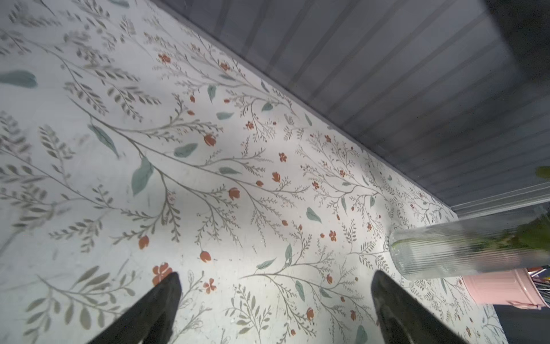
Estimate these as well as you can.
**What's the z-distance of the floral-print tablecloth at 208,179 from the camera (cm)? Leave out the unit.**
23.1

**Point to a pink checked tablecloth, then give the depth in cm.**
Not in view

